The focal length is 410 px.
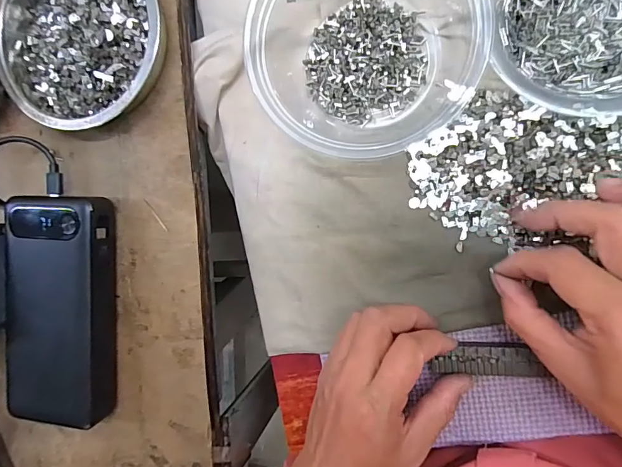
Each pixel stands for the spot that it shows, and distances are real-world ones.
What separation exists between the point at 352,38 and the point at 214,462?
1.013 ft

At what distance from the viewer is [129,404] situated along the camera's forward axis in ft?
1.035

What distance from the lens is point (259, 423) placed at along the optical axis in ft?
1.256

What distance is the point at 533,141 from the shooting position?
0.244 m

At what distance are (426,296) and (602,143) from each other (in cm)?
14.0

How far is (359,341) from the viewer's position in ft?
0.802

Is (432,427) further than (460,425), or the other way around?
(460,425)

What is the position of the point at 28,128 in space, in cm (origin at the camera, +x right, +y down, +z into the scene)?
(-21.2, -8.0, 31.1)

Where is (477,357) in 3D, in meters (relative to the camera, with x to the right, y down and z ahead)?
(0.105, 0.077, 0.267)

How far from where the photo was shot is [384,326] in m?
0.243

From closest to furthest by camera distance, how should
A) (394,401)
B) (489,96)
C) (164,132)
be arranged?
(394,401) → (489,96) → (164,132)

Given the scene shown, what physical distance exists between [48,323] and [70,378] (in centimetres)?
4.0

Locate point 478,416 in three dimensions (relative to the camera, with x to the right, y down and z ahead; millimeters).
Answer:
(110, 119, 281)

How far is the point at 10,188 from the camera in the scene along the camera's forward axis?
0.319m

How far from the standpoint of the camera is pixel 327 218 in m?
0.288

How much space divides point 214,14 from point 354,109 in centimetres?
13.2

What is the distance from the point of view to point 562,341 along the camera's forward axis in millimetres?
214

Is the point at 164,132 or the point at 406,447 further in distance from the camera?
the point at 164,132

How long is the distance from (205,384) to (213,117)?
0.193m

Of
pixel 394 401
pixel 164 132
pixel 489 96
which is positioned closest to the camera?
pixel 394 401

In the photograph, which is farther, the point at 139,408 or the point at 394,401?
the point at 139,408

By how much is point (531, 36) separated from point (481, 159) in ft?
0.256

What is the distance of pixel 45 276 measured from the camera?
29.3 cm
